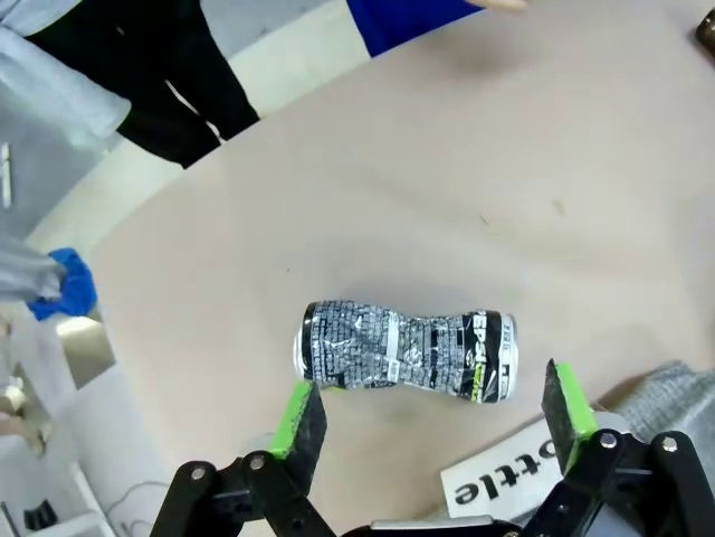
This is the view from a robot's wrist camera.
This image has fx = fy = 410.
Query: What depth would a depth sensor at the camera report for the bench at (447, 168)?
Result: About 11.4 in.
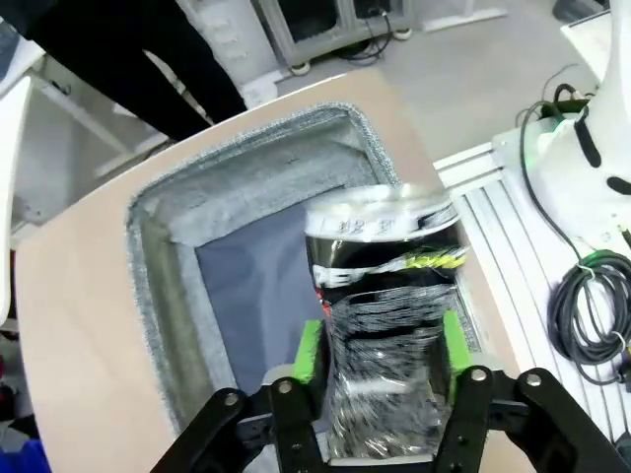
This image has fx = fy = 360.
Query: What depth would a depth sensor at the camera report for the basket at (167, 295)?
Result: About 11.9 in.
